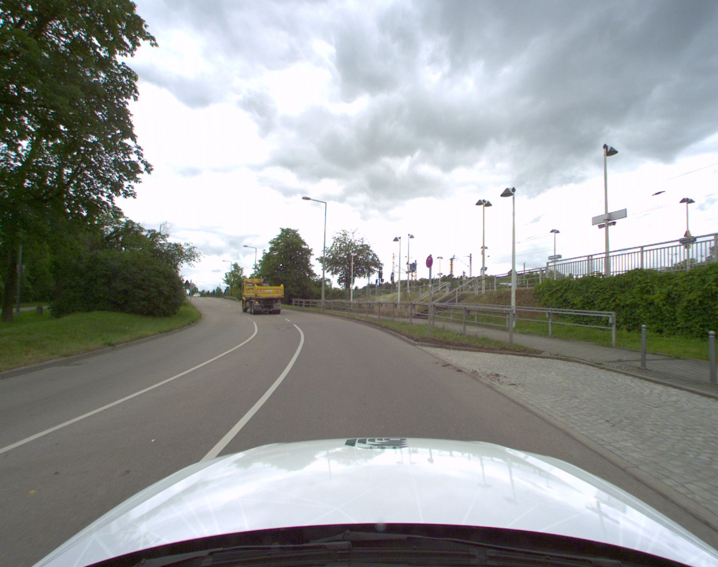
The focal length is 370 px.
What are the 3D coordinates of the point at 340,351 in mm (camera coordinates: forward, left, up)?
(10984, 527, -1987)

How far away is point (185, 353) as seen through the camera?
38.0 feet

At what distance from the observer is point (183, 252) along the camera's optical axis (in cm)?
5651

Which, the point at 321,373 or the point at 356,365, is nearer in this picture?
the point at 321,373

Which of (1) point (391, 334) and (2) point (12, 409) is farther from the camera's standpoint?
(1) point (391, 334)

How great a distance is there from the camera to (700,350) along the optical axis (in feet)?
31.6

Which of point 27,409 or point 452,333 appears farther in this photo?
point 452,333

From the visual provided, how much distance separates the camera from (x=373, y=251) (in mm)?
42854

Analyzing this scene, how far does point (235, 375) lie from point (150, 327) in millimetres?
11429

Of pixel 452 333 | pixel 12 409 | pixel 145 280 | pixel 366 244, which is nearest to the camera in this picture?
pixel 12 409

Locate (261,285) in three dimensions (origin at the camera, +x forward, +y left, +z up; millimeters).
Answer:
(37620, 9648, -212)

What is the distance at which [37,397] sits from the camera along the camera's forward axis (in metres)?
6.57

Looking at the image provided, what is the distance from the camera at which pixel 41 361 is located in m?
9.69

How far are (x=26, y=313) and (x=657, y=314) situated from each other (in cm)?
3113

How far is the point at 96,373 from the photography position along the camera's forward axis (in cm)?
876

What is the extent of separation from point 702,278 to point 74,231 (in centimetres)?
2297

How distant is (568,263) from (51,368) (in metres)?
19.4

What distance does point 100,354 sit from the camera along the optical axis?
11819 millimetres

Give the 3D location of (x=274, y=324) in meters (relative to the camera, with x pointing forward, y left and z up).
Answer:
(22.64, 5.04, -2.44)

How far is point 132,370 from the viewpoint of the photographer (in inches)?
349

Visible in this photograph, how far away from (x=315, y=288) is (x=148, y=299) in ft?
133

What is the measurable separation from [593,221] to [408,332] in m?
10.4

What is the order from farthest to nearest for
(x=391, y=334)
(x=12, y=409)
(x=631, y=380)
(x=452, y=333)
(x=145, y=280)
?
(x=145, y=280)
(x=391, y=334)
(x=452, y=333)
(x=631, y=380)
(x=12, y=409)
